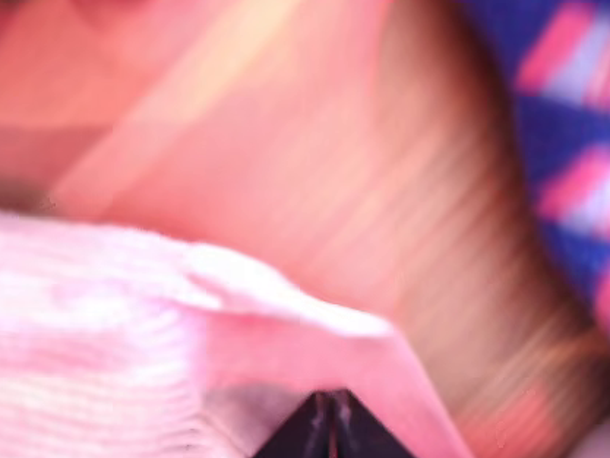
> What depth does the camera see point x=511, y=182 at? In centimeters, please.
~13.8 cm
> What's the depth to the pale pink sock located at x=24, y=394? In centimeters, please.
~11.0 cm
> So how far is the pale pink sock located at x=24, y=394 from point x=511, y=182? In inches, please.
~4.0 in
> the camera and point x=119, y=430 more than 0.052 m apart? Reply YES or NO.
YES
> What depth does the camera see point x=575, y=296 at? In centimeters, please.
~14.7 cm
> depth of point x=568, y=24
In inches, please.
~4.3 in
